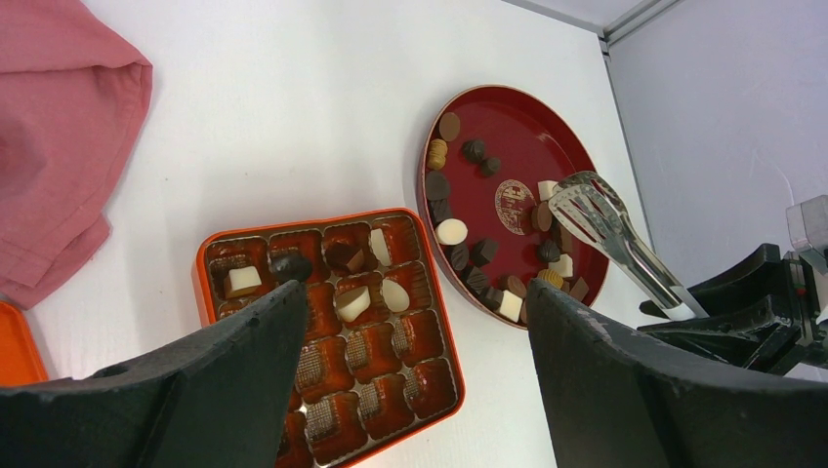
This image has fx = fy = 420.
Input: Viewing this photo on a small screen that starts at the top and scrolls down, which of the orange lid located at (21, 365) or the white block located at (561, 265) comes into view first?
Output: the white block
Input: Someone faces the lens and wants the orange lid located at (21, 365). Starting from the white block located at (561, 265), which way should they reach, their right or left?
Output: right
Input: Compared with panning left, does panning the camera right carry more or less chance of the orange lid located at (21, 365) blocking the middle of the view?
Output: less
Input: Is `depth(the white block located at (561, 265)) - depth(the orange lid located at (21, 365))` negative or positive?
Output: positive
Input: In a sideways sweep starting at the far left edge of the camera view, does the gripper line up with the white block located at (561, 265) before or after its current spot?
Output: after
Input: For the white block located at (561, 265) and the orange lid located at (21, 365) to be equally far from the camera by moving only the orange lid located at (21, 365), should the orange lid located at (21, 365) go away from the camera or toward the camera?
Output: away from the camera
